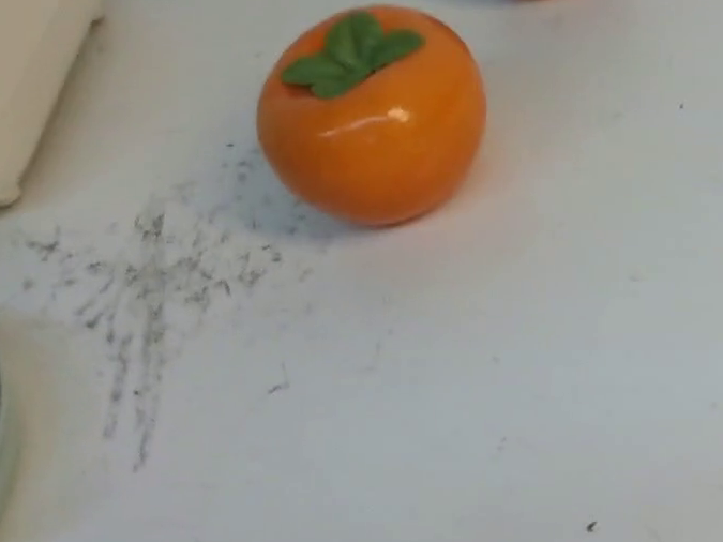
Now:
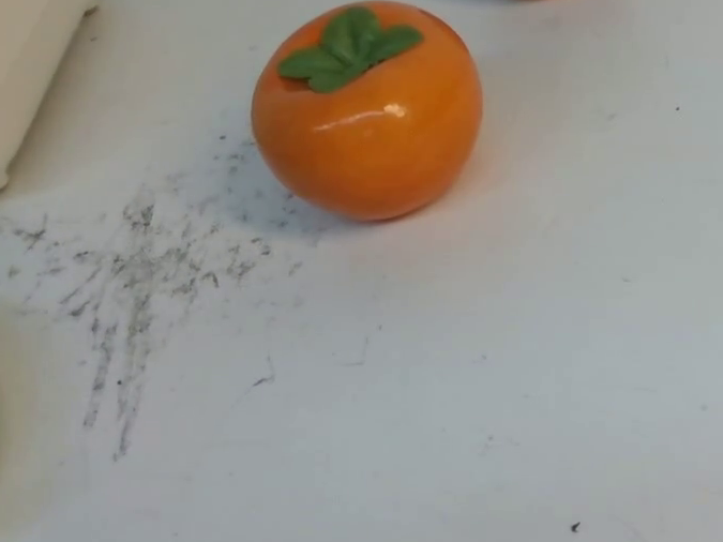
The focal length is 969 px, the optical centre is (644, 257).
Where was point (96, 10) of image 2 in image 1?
[103, 20]
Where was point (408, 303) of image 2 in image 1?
[418, 308]
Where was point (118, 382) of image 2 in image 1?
[135, 393]
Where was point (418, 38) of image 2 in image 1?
[419, 42]
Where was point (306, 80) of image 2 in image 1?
[310, 87]
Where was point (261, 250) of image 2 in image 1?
[272, 257]
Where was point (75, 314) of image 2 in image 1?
[90, 325]
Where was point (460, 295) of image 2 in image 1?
[469, 298]
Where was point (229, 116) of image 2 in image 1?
[237, 123]
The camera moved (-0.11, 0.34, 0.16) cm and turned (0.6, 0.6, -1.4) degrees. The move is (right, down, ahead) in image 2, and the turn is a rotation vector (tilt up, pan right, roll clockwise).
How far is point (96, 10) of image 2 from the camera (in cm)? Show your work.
Same point in image 1: (103, 20)
Lens distortion: small
Corrected for the turn = (103, 20) rotated by (-0.6, -0.6, 1.4) degrees = (97, 16)
Shift in y = 16 - 10 = 6 px, too small to triangulate
Depth by eye ≈ 54.9 cm
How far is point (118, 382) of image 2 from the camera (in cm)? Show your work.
Same point in image 1: (135, 393)
Lens distortion: small
Corrected for the turn = (135, 393) rotated by (-0.6, -0.6, 1.4) degrees = (118, 391)
Shift in y = 391 - 382 = 9 px, too small to triangulate
Depth by eye ≈ 33.3 cm
